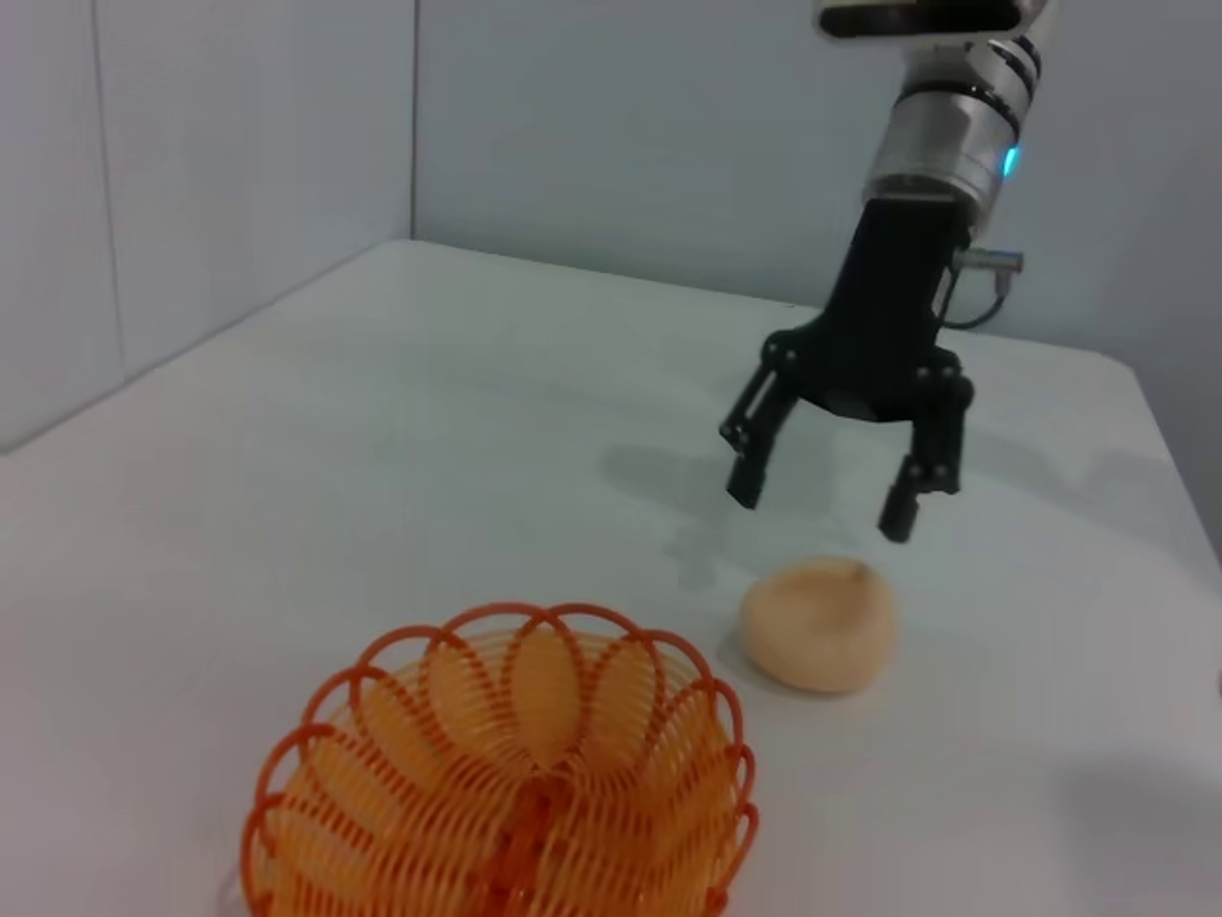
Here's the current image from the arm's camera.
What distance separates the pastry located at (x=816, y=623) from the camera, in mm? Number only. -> 455
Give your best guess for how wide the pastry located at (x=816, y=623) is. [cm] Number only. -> 6.3
